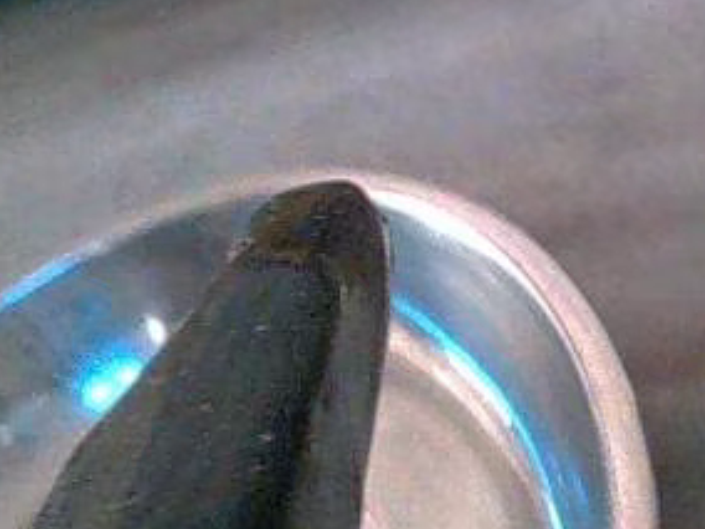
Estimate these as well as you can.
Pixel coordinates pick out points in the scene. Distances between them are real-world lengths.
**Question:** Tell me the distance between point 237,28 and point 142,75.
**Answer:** 3.0 centimeters

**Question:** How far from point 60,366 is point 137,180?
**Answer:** 6.5 centimeters

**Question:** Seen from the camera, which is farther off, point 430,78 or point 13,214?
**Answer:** point 13,214

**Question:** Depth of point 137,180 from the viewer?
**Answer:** 26.1 centimeters

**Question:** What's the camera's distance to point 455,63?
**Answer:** 23.3 centimeters

